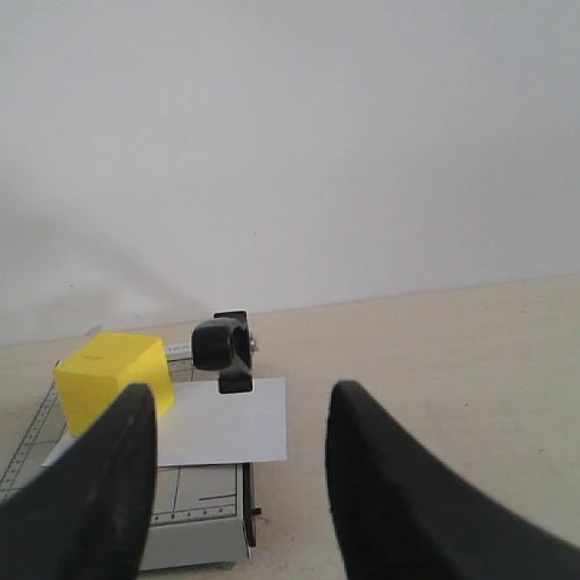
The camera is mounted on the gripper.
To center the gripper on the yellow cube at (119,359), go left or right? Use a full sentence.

Relative to my fingers, the yellow cube at (119,359) is on my left.

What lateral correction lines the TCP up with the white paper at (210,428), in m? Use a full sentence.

The off-center distance of the white paper at (210,428) from the gripper centerline is 0.022 m left.

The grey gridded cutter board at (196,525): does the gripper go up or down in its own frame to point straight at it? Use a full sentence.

For pointing at the grey gridded cutter board at (196,525), the required vertical shift in the gripper's frame is down.

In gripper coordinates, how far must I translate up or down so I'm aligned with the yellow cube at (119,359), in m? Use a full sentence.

In the gripper frame, the vertical correction needed to align with the yellow cube at (119,359) is 0.153 m down.

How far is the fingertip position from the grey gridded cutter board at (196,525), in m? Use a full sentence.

From the end effector fingertips to the grey gridded cutter board at (196,525) it is 0.281 m.

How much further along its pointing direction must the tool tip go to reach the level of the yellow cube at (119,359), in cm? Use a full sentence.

The forward distance from the fingertips along the approach axis to the yellow cube at (119,359) is 29.6 cm.

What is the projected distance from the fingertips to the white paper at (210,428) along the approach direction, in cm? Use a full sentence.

Depth-wise, along the approach, the white paper at (210,428) lies in front of the fingers by 28.3 cm.

